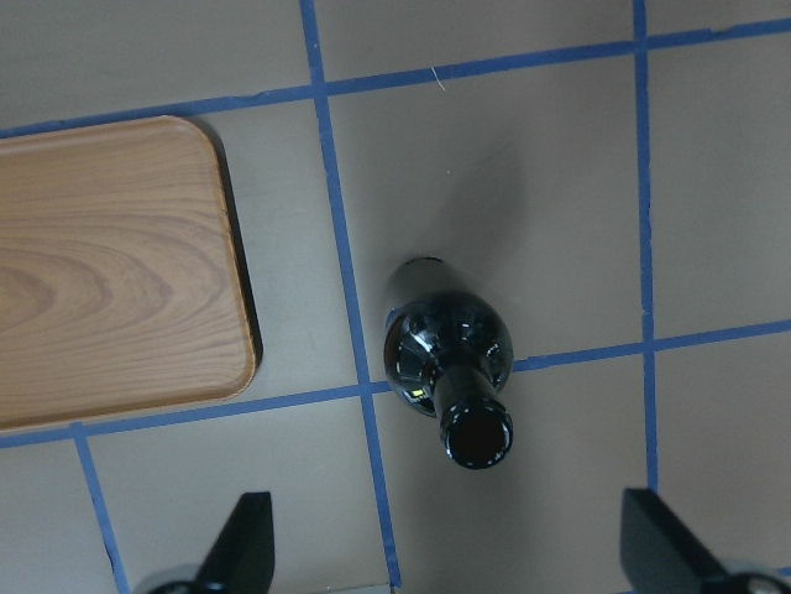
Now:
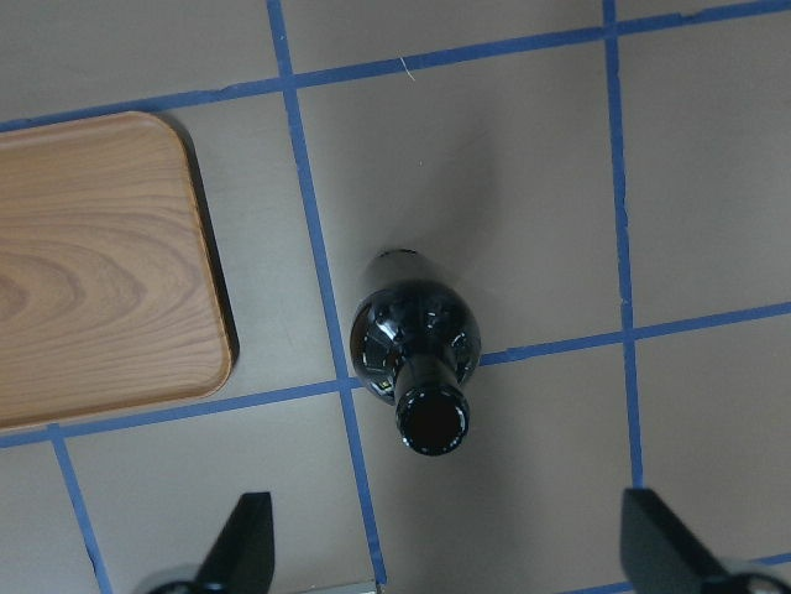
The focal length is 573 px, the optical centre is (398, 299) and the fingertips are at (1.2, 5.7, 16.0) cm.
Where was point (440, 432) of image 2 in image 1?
[484, 447]
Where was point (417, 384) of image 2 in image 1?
[460, 398]
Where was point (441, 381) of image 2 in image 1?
[484, 396]
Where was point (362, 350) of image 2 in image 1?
[396, 360]
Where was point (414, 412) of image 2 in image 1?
[460, 427]
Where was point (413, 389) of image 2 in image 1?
[457, 403]
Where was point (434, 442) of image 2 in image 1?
[478, 456]
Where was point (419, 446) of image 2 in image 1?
[464, 460]
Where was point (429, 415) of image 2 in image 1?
[474, 430]
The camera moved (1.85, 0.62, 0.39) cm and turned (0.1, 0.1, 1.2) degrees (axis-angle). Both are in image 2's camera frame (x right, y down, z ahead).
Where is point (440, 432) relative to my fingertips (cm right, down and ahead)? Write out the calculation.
Same point in image 1: (484, 447)
Lens distortion: small
With the camera's turn undone = (484, 447) rotated by (-0.1, -0.1, -1.2) degrees = (486, 446)
Shift in x = 486 − 440 = 46 px
Pixels from centre = 486 − 398 = 88 px
Depth = (focal length × move right − pixels from centre × move ahead) ÷ shift = (573 × 1.85 − 88 × 0.39) ÷ 46 = (1060.05 − 34.32) ÷ 46 = 1025.73 ÷ 46 = 22.3 cm
Right of the camera = (x − centre x) × depth ÷ focal length = (440 − 398) × 22.3 ÷ 573 = 1.6 cm
Down from the camera = (y − centre y) × depth ÷ focal length = (432 − 299) × 22.3 ÷ 573 = 5.2 cm
Offset = (right, down, depth) − fingertips = (1.6, 5.2, 22.3) − (1.2, 5.7, 16.0) = (0.4, -0.5, 6.3) cm
Would the fingertips close on that exact spot? no
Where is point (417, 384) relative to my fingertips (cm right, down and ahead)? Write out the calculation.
Same point in image 1: (460, 398)
Lens distortion: small
With the camera's turn undone = (460, 398) rotated by (-0.1, -0.1, -1.2) degrees = (461, 398)
Shift in x = 461 − 417 = 44 px
Pixels from centre = 461 − 398 = 63 px
Depth = (focal length × move right − pixels from centre × move ahead) ÷ shift = (573 × 1.85 − 63 × 0.39) ÷ 44 = (1060.05 − 24.57) ÷ 44 = 1035.48 ÷ 44 = 23.5 cm
Right of the camera = (x − centre x) × depth ÷ focal length = (417 − 398) × 23.5 ÷ 573 = 0.8 cm
Down from the camera = (y − centre y) × depth ÷ focal length = (384 − 299) × 23.5 ÷ 573 = 3.5 cm
Offset = (right, down, depth) − fingertips = (0.8, 3.5, 23.5) − (1.2, 5.7, 16.0) = (-0.4, -2.2, 7.5) cm
Would the fingertips close on that exact spot? no
